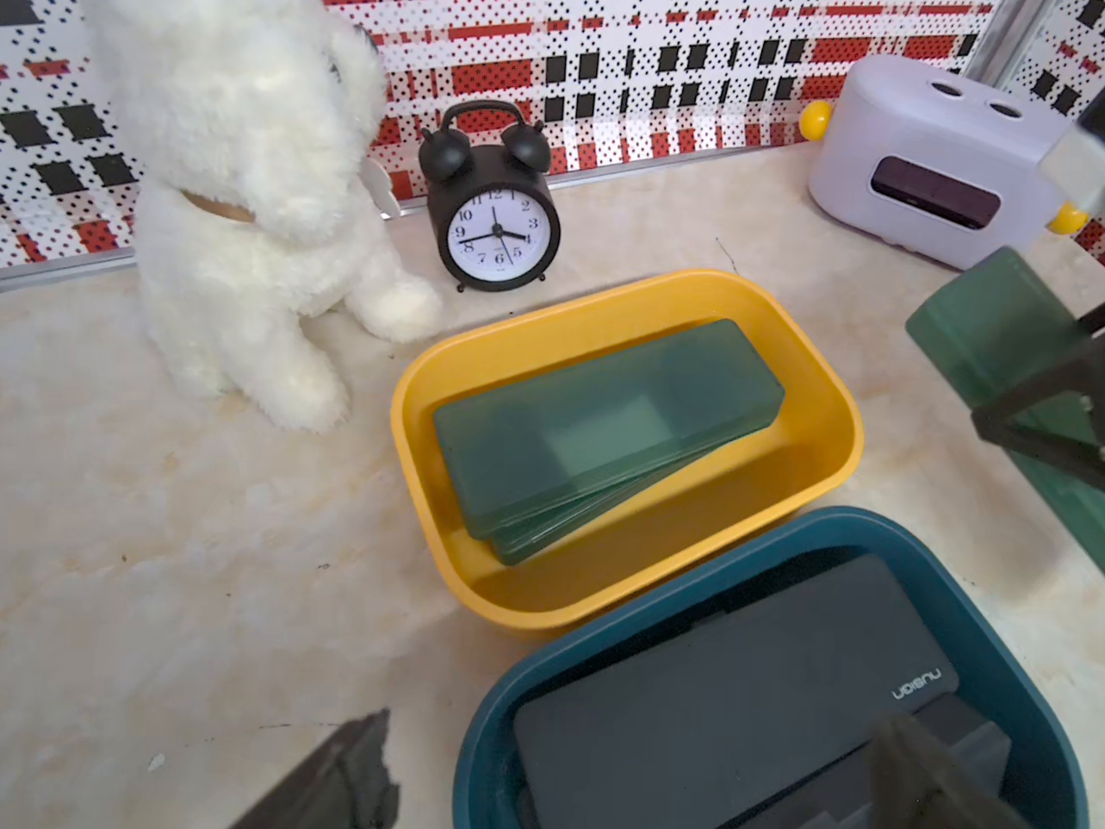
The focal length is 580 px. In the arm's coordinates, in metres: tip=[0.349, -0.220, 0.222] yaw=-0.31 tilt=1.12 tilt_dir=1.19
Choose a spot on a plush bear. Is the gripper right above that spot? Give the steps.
Plush bear: pixel (244, 83)
Spot straight below the gripper: (564, 824)
Error right in the image ≈ -0.145 m
Error up in the image ≈ 0.216 m
Image right, in the arm's axes = (cos(yaw), sin(yaw)) = (cos(-0.31), sin(-0.31)) = (0.952, -0.305)
Image up, in the arm's axes = (-sin(yaw), cos(yaw)) = (0.305, 0.952)
Move = error right × image right + error up × image up = -0.145 × (0.952, -0.305) + 0.216 × (0.305, 0.952) = (-0.072, 0.250) m
Target = tip + move = (0.349, -0.220) + (-0.072, 0.250) = (0.277, 0.030) m
Length of the move = √((-0.072)² + 0.250²) = 0.260 m
Lined up (within 0.02 m)? 0.260 ≥ 0.02, so no
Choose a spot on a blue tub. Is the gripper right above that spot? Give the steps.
Blue tub: pixel (823, 539)
Spot straight below the gripper: (564, 824)
Error right in the image ≈ 0.128 m
Error up in the image ≈ 0.118 m
Image right, in the arm's axes = (cos(yaw), sin(yaw)) = (cos(-0.31), sin(-0.31)) = (0.952, -0.305)
Image up, in the arm's axes = (-sin(yaw), cos(yaw)) = (0.305, 0.952)
Move = error right × image right + error up × image up = 0.128 × (0.952, -0.305) + 0.118 × (0.305, 0.952) = (0.158, 0.073) m
Target = tip + move = (0.349, -0.220) + (0.158, 0.073) = (0.507, -0.147) m
Length of the move = √(0.158² + 0.073²) = 0.174 m
Lined up (within 0.02 m)? 0.174 ≥ 0.02, so no
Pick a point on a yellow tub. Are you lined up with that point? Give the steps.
Yellow tub: pixel (720, 499)
Spot straight below the gripper: (564, 824)
Error right in the image ≈ 0.090 m
Error up in the image ≈ 0.161 m
Image right, in the arm's axes = (cos(yaw), sin(yaw)) = (cos(-0.31), sin(-0.31)) = (0.952, -0.305)
Image up, in the arm's axes = (-sin(yaw), cos(yaw)) = (0.305, 0.952)
Move = error right × image right + error up × image up = 0.090 × (0.952, -0.305) + 0.161 × (0.305, 0.952) = (0.135, 0.126) m
Target = tip + move = (0.349, -0.220) + (0.135, 0.126) = (0.484, -0.094) m
Length of the move = √(0.135² + 0.126²) = 0.185 m
Lined up (within 0.02 m)? 0.185 ≥ 0.02, so no
